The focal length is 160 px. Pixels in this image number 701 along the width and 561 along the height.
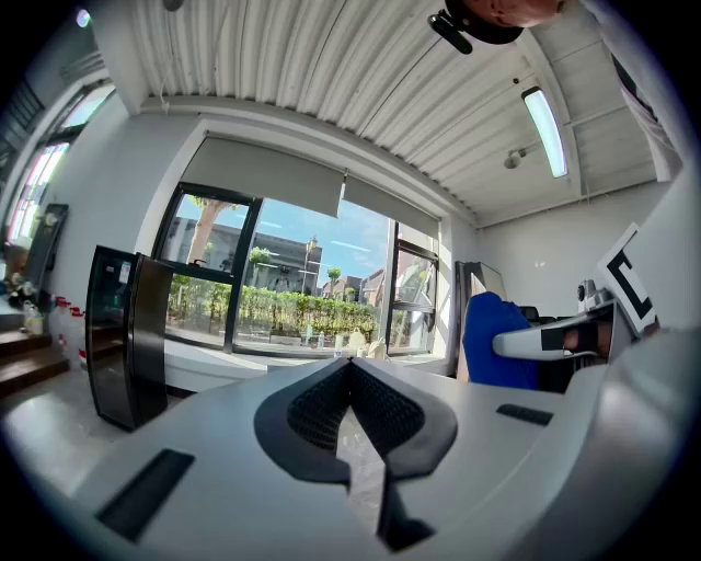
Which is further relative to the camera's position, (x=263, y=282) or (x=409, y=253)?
(x=409, y=253)

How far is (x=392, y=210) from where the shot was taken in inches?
81.85

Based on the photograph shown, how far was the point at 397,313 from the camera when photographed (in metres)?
2.151

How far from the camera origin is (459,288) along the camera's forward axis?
7.061 ft

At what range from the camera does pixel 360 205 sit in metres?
1.882

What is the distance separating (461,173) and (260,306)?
306.2 centimetres

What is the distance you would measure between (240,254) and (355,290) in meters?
1.296

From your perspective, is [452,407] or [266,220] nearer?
[452,407]

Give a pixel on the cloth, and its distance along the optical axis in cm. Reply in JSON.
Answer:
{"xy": [479, 324], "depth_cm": 15.7}

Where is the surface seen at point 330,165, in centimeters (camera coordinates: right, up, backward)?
(-23.0, 133.7, -173.9)

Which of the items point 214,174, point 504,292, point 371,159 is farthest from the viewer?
point 504,292

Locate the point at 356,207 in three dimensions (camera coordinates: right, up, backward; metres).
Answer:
(0.088, 0.930, -2.066)

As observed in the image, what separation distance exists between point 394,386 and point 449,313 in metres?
2.531

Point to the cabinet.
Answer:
[127, 335]

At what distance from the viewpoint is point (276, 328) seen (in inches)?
61.83

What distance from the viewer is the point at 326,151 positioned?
5.229 ft

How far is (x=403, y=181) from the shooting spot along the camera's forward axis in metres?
1.962

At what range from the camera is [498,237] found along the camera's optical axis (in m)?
2.353

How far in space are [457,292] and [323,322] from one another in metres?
1.916
